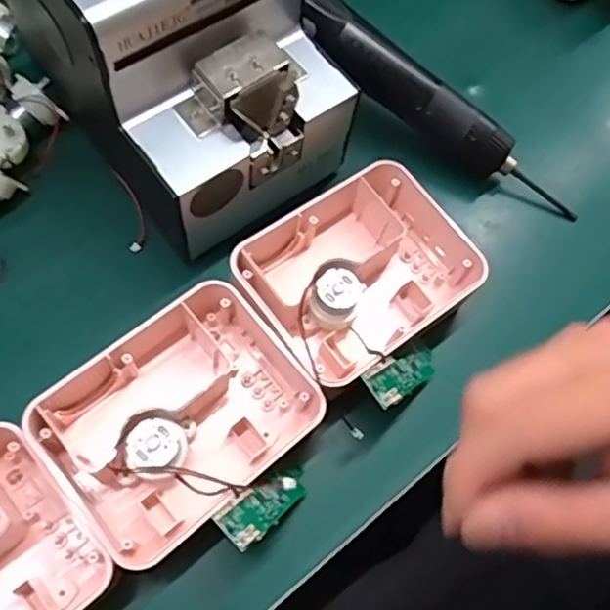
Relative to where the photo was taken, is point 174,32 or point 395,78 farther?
point 395,78

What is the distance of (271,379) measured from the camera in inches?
14.45

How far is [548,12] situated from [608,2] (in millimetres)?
47

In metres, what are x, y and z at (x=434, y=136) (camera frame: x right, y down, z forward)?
(0.086, -0.111, 0.421)

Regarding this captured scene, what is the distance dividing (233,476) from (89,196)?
19.8 cm

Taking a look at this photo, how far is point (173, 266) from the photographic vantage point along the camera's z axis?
40.2 cm

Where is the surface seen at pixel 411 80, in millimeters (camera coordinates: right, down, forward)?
(68, -144, 409)

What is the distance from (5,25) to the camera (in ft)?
1.384

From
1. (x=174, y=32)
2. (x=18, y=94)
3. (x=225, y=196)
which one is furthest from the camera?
(x=18, y=94)

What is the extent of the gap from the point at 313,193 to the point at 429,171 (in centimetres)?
8.2

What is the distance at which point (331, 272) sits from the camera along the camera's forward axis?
1.183 ft

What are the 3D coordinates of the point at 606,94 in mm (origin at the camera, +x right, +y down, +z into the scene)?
(252, -176, 533)

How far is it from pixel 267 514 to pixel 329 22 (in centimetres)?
29.8

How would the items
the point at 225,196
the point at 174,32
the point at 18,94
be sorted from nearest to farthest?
the point at 174,32 → the point at 225,196 → the point at 18,94

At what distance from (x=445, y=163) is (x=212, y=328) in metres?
0.194

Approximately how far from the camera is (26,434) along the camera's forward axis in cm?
30.8

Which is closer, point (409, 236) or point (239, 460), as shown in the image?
point (239, 460)

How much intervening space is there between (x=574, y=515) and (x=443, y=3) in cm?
45.1

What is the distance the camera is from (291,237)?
0.387m

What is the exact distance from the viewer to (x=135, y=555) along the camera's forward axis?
12.70 inches

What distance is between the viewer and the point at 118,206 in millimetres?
405

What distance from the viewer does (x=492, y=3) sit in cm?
51.9
